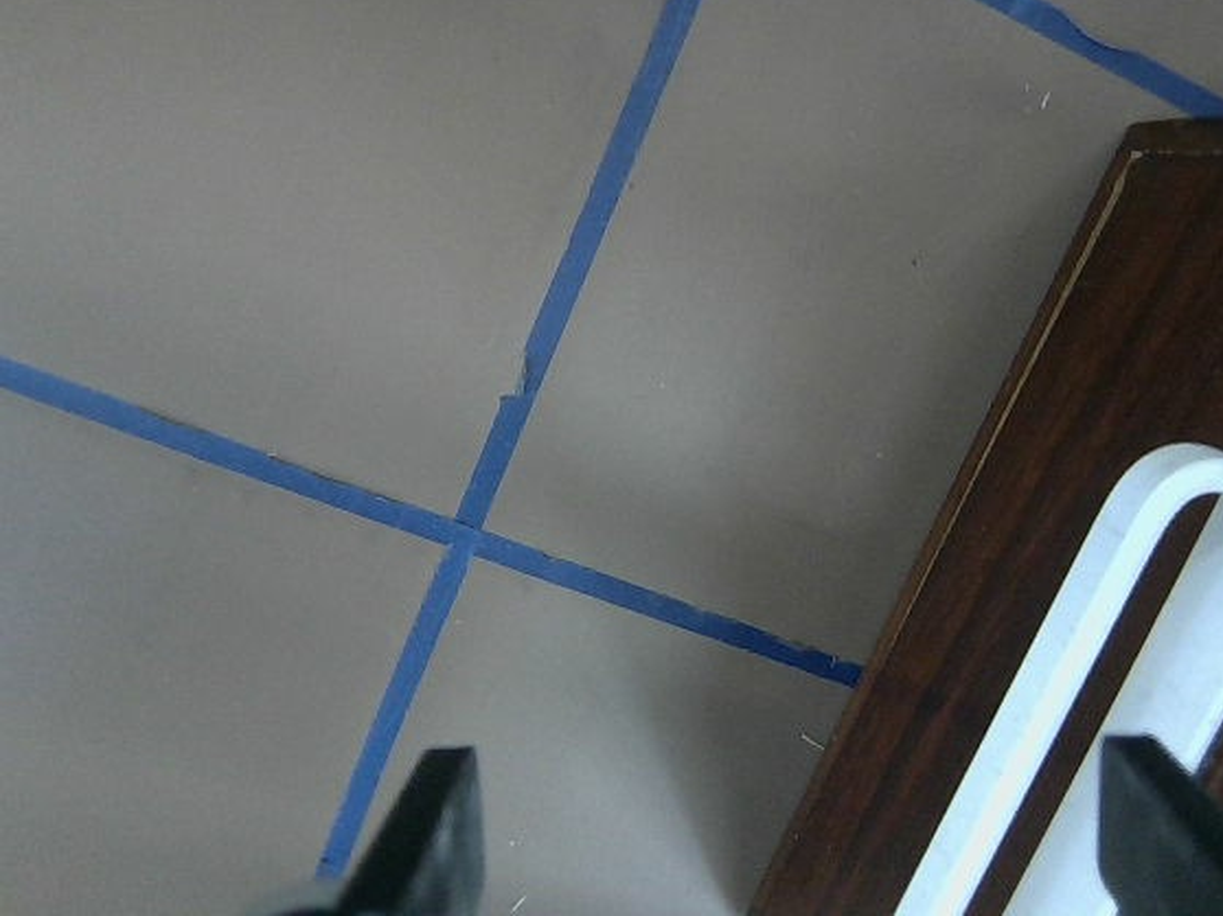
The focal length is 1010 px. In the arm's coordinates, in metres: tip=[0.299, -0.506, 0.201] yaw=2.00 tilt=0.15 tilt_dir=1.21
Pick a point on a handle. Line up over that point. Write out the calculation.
Handle: pixel (1202, 638)
Going straight down, the gripper lands at: (679, 442)
Gap right in the picture ≈ 0.099 m
Gap up in the picture ≈ -0.008 m
Picture right, in the arm's axes = (cos(yaw), sin(yaw)) = (cos(2.00), sin(2.00)) = (-0.416, 0.909)
Picture up, in the arm's axes = (-sin(yaw), cos(yaw)) = (-0.909, -0.416)
Move = gap right × picture right + gap up × picture up = 0.099 × (-0.416, 0.909) + (-0.008) × (-0.909, -0.416) = (-0.034, 0.093) m
New position = tip + move = (0.299, -0.506) + (-0.034, 0.093) = (0.265, -0.413) m
Length of the move = √((-0.034)² + 0.093²) = 0.099 m
Lined up before the move (within 0.02 m)? 0.099 ≥ 0.02, so no
